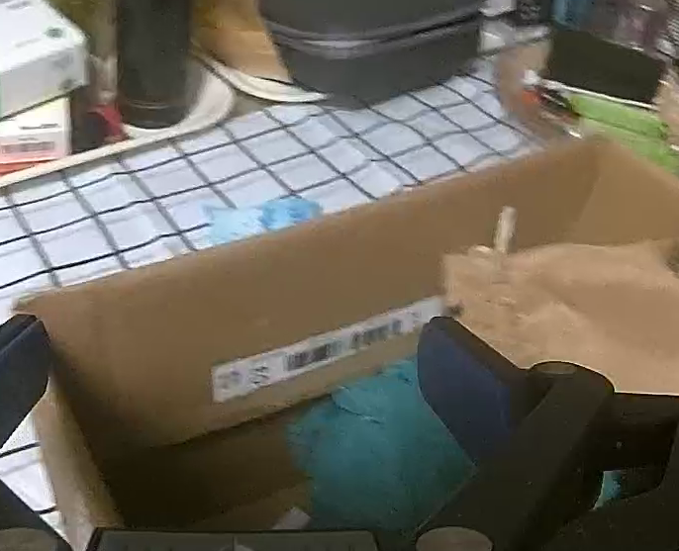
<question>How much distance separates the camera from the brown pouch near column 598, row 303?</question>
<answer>about 27.0 cm</answer>
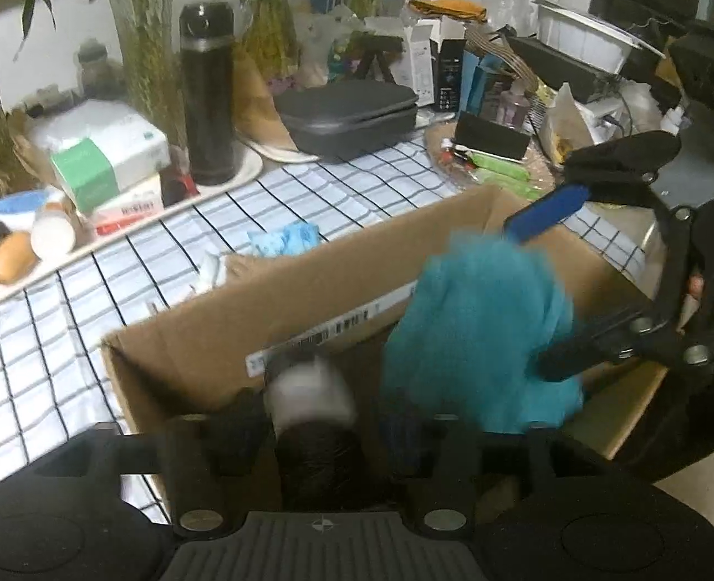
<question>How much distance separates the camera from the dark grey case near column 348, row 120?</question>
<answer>about 52.2 cm</answer>
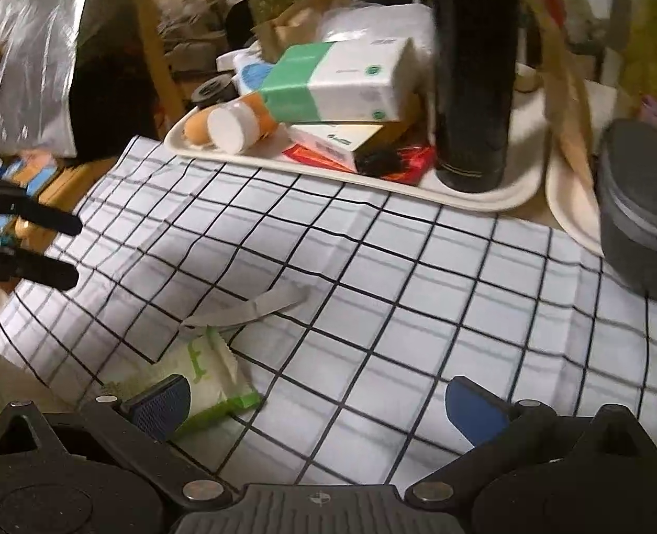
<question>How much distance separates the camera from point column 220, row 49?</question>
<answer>about 80.0 cm</answer>
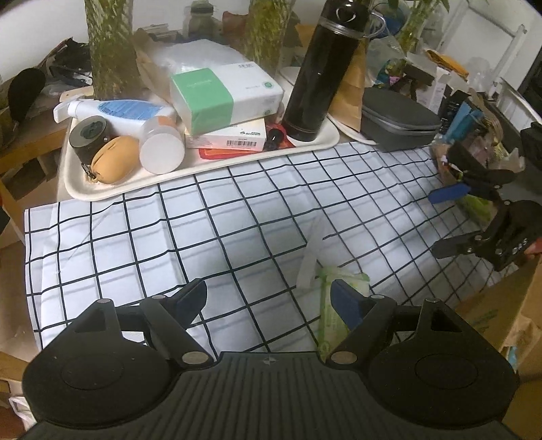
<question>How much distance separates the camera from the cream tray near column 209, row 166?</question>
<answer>about 29.9 cm</answer>
